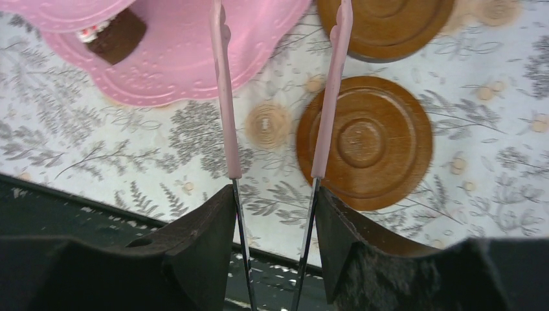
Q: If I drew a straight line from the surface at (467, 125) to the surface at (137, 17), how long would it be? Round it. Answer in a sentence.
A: My estimate is 30cm.
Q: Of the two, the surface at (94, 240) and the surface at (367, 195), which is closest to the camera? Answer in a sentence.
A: That's the surface at (367, 195).
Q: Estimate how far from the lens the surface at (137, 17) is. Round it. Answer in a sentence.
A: I'd estimate 25cm.
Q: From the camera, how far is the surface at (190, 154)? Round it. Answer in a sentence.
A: Its depth is about 26cm.
